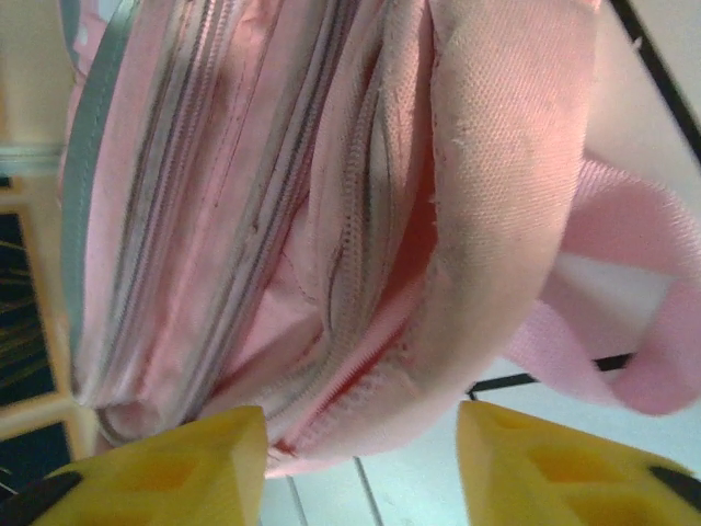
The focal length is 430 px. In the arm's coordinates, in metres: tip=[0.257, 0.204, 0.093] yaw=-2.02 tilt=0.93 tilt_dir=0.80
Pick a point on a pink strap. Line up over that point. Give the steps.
Pink strap: pixel (627, 221)
Spot straight below the gripper: (552, 337)
Offset right in the picture ≈ 0.019 m
Offset up in the picture ≈ 0.039 m
Picture right, in the arm's axes = (cos(yaw), sin(yaw)) = (cos(-2.02), sin(-2.02)) = (-0.434, -0.901)
Picture up, in the arm's axes = (-sin(yaw), cos(yaw)) = (0.901, -0.434)
Move = offset right × picture right + offset up × picture up = 0.019 × (-0.434, -0.901) + 0.039 × (0.901, -0.434) = (0.027, -0.034) m
New position = tip + move = (0.257, 0.204) + (0.027, -0.034) = (0.284, 0.170) m
Length of the move = √(0.027² + (-0.034)²) = 0.043 m
Lined up before moving (within 0.02 m)? 0.043 ≥ 0.02, so no
